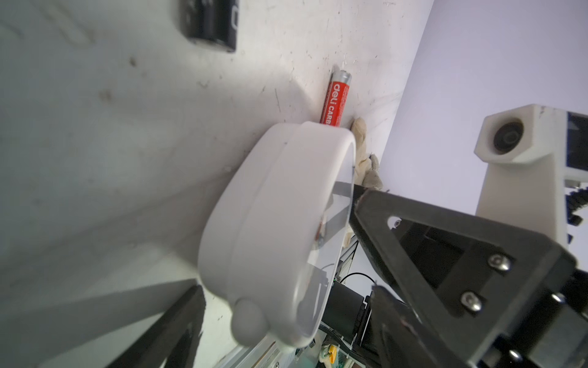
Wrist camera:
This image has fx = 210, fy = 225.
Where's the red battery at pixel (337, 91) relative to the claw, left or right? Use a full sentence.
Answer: Relative to the gripper, the red battery at pixel (337, 91) is on the right.
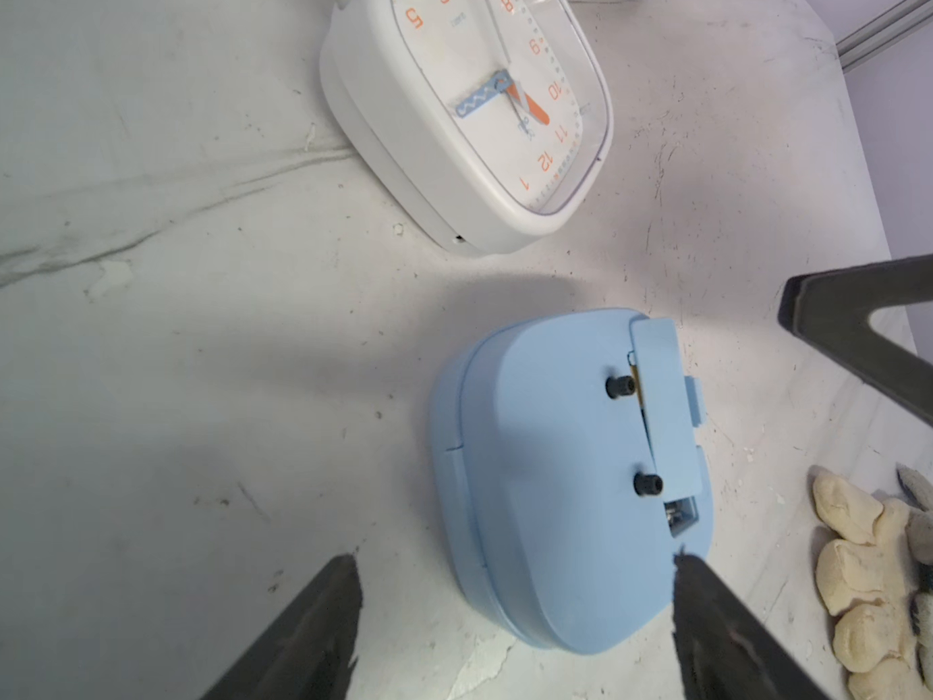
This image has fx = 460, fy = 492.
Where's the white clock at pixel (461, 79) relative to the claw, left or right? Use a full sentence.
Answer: Relative to the gripper, the white clock at pixel (461, 79) is on the left.
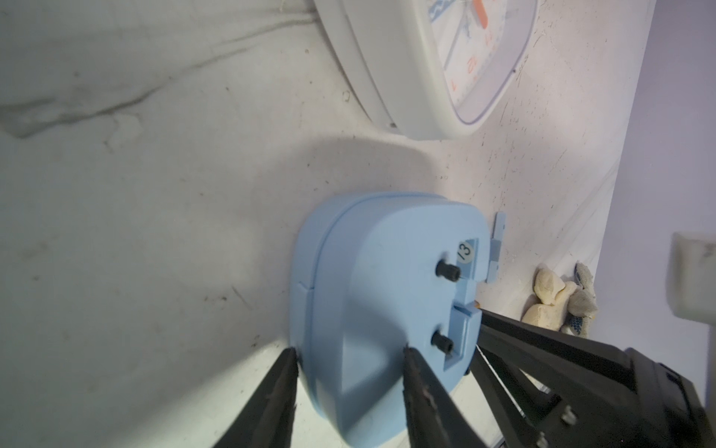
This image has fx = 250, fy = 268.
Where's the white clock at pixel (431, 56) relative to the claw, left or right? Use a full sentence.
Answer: Relative to the gripper, the white clock at pixel (431, 56) is on the right.
